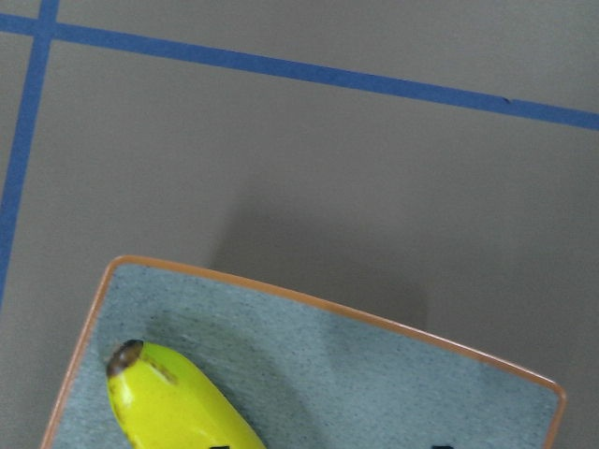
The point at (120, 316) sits 21 centimeters from the camera.
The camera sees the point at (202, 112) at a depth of 26 centimeters.
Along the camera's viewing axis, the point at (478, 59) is 26 centimeters out.
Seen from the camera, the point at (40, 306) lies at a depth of 25 centimeters.
